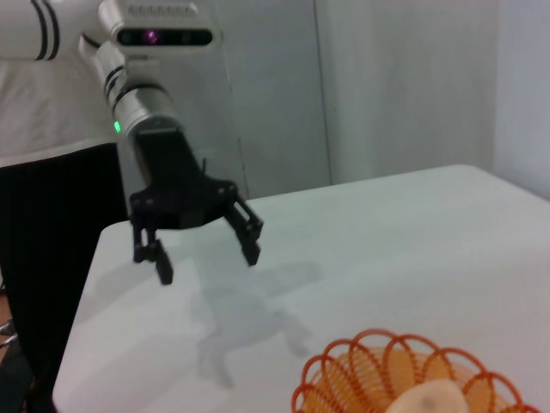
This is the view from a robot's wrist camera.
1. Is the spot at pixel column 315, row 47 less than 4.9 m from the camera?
yes
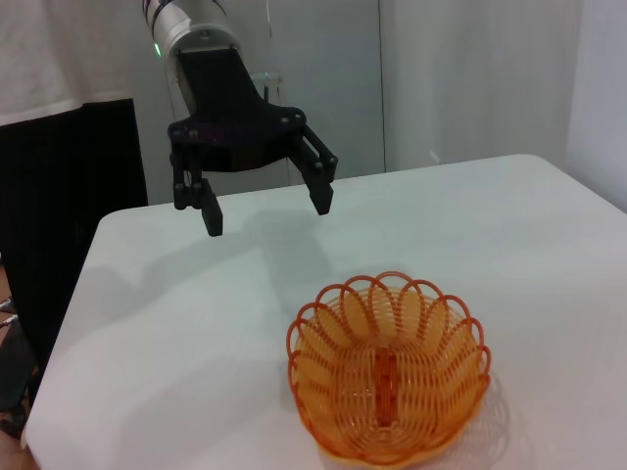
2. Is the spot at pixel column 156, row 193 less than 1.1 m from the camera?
no
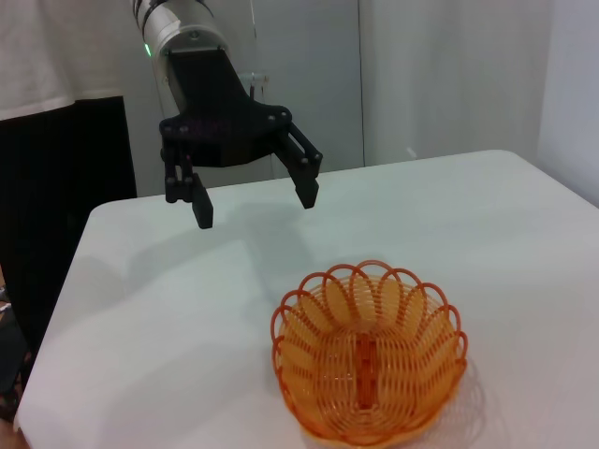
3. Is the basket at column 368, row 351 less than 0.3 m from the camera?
no
